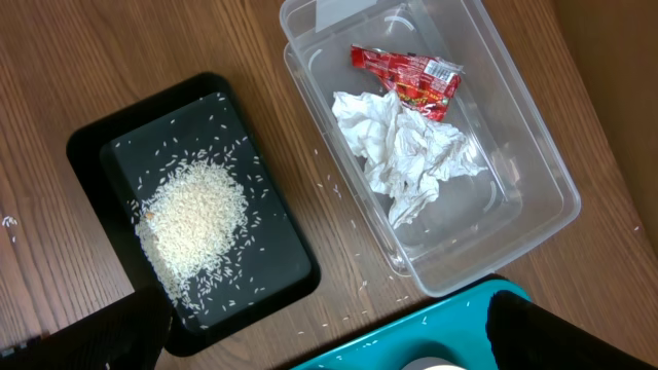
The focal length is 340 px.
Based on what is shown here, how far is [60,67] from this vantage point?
15.25 inches

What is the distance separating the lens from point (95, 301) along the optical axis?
383mm

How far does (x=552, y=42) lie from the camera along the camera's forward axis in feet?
1.468

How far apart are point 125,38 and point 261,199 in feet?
0.829

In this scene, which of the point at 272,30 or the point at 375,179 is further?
the point at 272,30

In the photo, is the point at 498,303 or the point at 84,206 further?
the point at 84,206

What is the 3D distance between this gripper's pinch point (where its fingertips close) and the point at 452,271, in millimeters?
302

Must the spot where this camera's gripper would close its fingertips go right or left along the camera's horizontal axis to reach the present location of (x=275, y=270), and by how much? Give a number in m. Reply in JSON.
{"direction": "left", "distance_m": 0.066}

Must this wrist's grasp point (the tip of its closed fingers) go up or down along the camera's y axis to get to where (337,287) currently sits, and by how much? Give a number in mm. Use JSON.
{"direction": "down", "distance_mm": 90}

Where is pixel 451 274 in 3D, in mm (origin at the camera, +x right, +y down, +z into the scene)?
(127, 93, 349)

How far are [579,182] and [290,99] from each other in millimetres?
398

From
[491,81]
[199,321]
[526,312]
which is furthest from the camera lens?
[199,321]

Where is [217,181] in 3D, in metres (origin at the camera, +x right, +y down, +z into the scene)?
(-0.134, -0.006, 0.397)

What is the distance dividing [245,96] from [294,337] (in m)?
0.300

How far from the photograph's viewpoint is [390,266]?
0.416 meters

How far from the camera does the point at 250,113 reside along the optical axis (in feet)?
1.335

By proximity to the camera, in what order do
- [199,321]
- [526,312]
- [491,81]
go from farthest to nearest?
[199,321] > [491,81] > [526,312]

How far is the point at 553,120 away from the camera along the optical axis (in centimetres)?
44.4

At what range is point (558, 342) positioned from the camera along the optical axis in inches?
2.66

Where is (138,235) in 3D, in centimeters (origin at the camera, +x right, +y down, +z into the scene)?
(-22.4, 5.8, 38.7)

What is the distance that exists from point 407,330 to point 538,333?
373 mm

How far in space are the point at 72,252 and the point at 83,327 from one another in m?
0.404

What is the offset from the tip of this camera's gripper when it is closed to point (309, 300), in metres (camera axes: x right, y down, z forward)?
(-0.024, 0.106, 0.311)

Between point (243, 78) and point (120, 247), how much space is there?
0.781 ft

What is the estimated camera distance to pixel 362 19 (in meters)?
0.411

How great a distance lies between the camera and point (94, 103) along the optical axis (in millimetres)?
389
